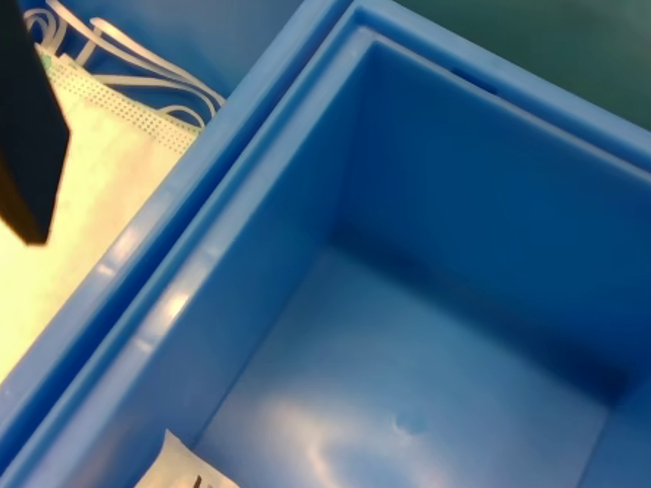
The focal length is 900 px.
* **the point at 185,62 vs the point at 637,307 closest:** The point at 637,307
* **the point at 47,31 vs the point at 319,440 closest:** The point at 319,440
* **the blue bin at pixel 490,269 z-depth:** 322 mm
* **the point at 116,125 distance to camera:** 358 mm
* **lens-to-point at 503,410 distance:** 326 mm
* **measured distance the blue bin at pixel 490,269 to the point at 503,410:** 51 mm
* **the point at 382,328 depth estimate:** 338 mm
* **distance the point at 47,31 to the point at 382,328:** 180 mm
